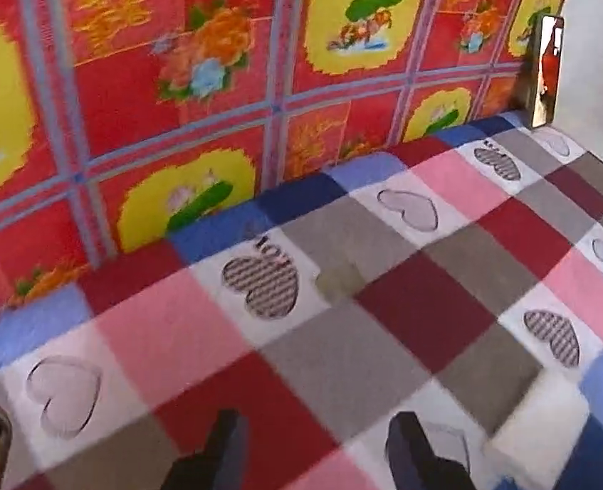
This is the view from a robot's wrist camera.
**Question:** Find the depth of the spot at (567, 223).
**Answer:** 383 mm

**Question:** Give me the depth of the spot at (503, 398).
**Answer:** 250 mm

**Question:** How much distance separates the camera from the spot at (239, 67)?
**Answer:** 269 mm

